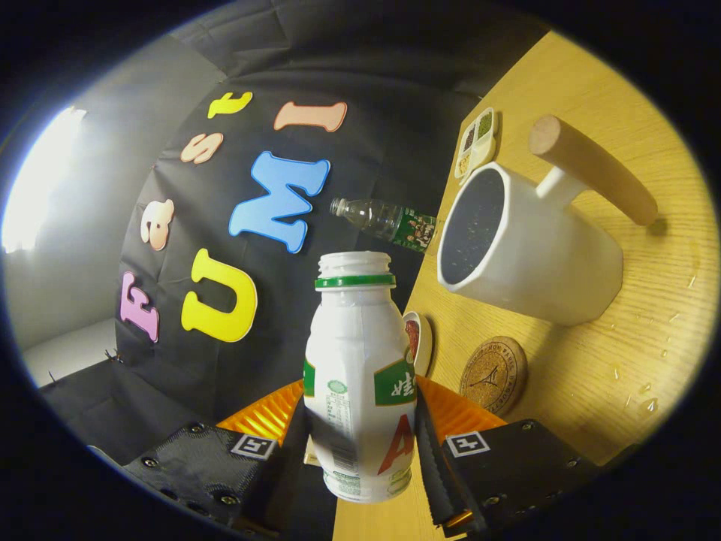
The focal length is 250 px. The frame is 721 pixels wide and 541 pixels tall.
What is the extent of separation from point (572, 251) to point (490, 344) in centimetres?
14.1

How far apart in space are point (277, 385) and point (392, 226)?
73.2cm

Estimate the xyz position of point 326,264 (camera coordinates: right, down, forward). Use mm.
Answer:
(-16, -3, 112)

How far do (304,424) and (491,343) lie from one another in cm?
17.0

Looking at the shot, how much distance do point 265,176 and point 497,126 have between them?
720mm

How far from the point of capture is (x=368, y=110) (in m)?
0.739

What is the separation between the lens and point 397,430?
3.51 inches

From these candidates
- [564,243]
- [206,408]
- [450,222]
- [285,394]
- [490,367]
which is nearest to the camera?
[564,243]

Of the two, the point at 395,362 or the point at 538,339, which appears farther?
the point at 538,339

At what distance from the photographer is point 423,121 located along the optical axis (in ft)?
2.401

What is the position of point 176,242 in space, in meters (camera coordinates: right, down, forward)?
(-0.716, -0.134, 0.756)

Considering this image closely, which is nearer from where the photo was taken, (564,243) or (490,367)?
(564,243)

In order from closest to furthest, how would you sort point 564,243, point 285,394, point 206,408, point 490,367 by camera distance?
point 564,243 → point 285,394 → point 490,367 → point 206,408

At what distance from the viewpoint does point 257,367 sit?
73.2 centimetres

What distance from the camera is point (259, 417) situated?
0.273 ft

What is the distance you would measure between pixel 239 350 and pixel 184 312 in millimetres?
286

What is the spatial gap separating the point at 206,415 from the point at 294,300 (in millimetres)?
769

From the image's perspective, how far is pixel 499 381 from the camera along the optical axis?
0.151 meters

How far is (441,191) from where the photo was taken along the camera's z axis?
73.0cm

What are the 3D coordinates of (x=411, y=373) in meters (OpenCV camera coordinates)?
(0.023, 0.054, 0.101)

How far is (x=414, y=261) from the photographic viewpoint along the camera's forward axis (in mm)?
727

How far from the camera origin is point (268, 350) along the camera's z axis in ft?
2.405

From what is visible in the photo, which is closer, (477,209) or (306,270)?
(477,209)
